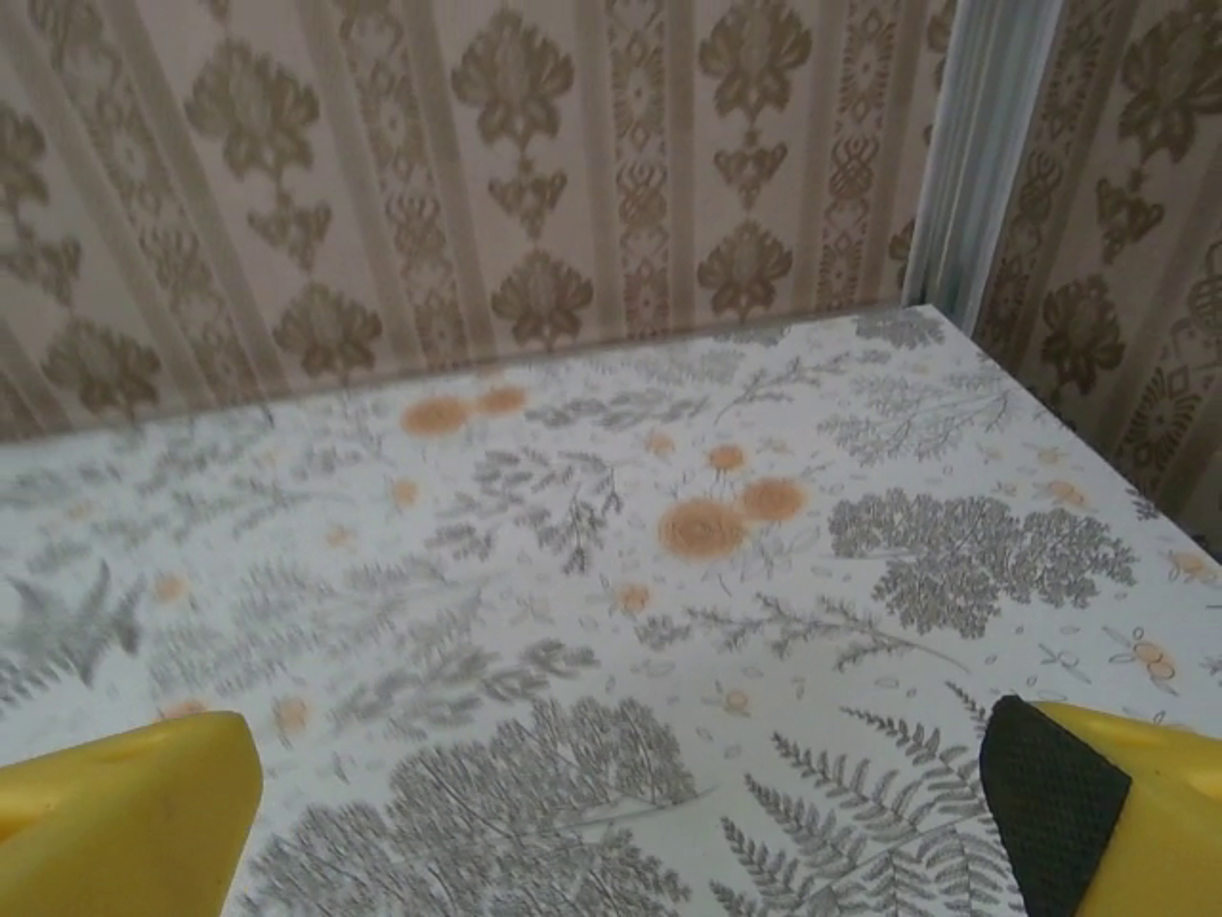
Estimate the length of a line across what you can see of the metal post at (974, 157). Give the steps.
Real span: about 5.5 cm
Opposite edges: (932, 147), (1019, 169)
Span in the image = sqrt((1019 - 932)^2 + (169 - 147)^2) = 90 px
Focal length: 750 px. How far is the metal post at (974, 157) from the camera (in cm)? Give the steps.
Distance from the camera = focal length * real span / span in the image = 750 * 5.5 / 90 = 45.8 cm
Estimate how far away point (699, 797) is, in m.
0.26
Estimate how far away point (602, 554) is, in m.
0.35
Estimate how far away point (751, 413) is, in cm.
42.7
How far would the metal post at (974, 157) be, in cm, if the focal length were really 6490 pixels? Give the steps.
Distance from the camera = focal length * real span / span in the image = 6490 * 5.5 / 90 = 396.6 cm
